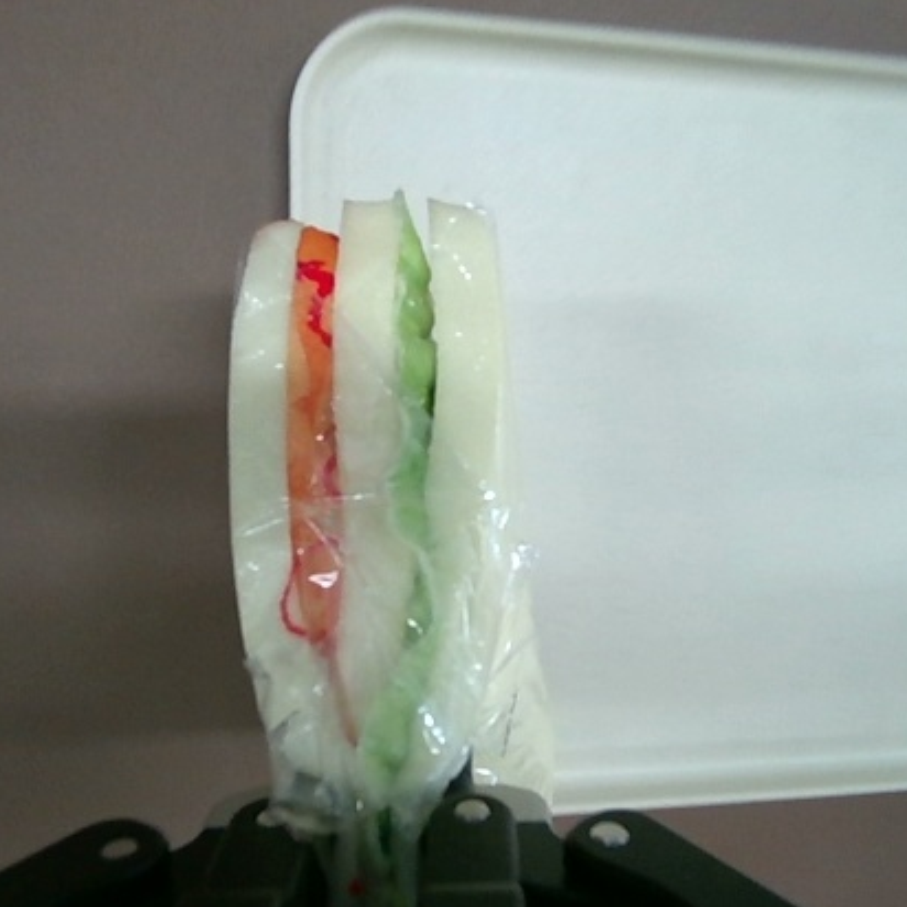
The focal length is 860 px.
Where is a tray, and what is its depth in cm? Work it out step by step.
Location: (837, 412)
Edge pixels: (749, 45), (749, 800)
Apparent size = 800 − 45 = 755 px
True size ≈ 28.1 cm
Depth = focal length × true size / apparent size = 860 × 28.1 / 755 = 32.0 cm
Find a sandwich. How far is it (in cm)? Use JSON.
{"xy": [379, 522], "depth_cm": 12.4}
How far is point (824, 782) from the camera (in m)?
0.34
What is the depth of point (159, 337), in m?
0.27
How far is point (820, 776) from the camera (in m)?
0.34
